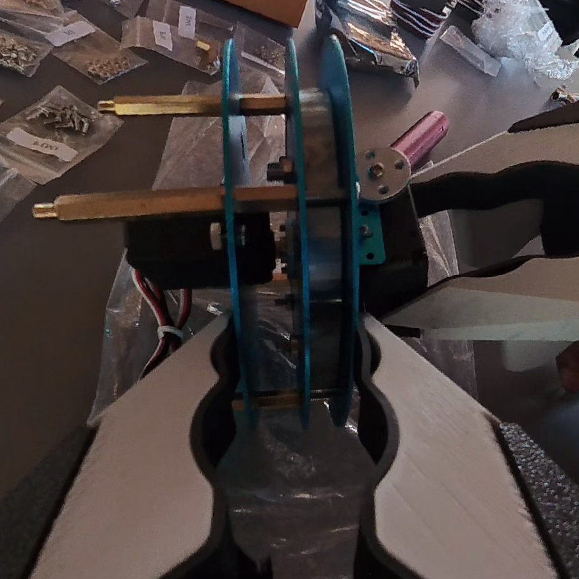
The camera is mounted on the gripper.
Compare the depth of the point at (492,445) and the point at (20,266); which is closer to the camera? The point at (492,445).
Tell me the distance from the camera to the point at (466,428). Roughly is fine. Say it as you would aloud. Four inches.
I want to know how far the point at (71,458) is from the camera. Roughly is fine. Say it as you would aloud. Three inches.
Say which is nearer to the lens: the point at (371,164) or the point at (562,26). The point at (371,164).
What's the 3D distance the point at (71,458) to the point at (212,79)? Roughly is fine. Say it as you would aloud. Twelve inches.
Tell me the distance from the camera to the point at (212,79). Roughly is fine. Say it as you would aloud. Thirteen inches.
